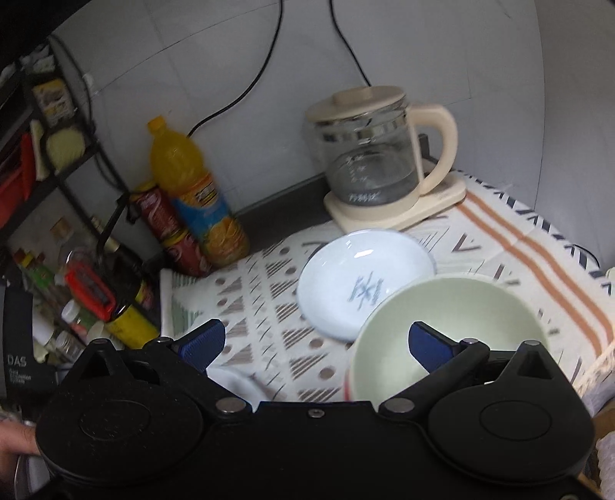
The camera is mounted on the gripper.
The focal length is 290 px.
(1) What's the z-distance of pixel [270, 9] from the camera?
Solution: The camera is 334 mm from pixel [270, 9].
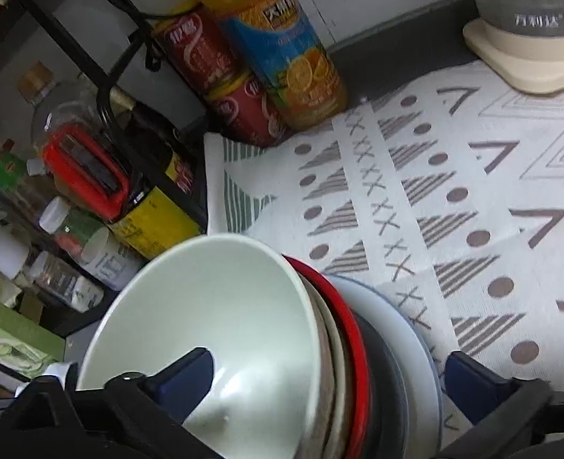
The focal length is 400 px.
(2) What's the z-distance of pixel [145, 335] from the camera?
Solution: The camera is 213 mm from pixel [145, 335].
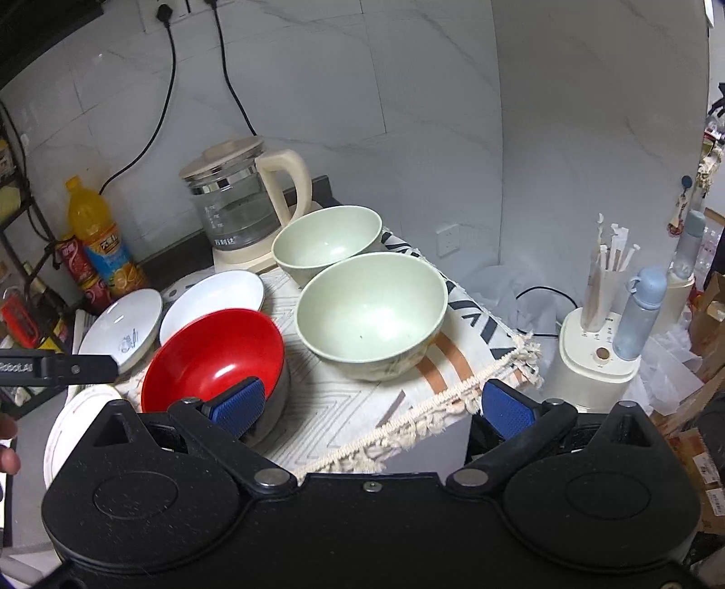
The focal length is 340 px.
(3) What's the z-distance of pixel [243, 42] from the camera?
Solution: The camera is 456 mm from pixel [243, 42].
